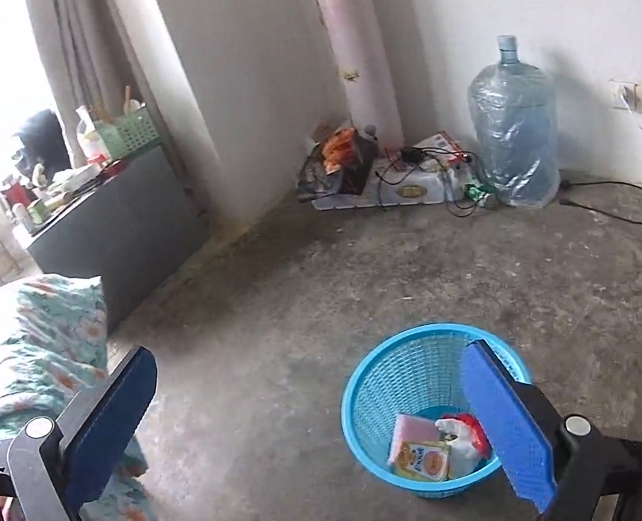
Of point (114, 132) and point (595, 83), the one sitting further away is point (114, 132).
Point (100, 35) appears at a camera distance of 103 cm.
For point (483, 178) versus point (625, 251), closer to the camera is point (625, 251).
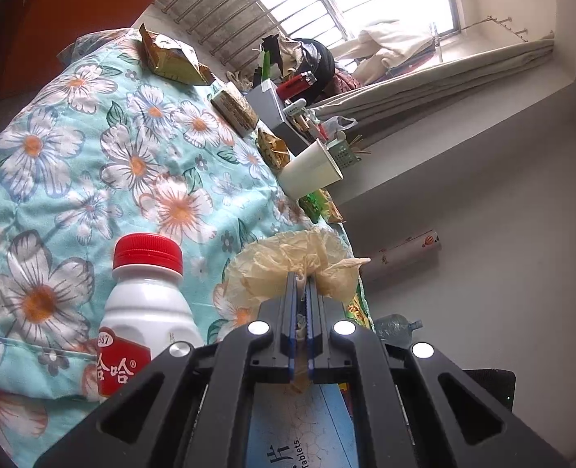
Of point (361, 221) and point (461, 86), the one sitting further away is point (361, 221).
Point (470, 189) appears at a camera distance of 157 cm.
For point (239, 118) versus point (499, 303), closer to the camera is point (239, 118).
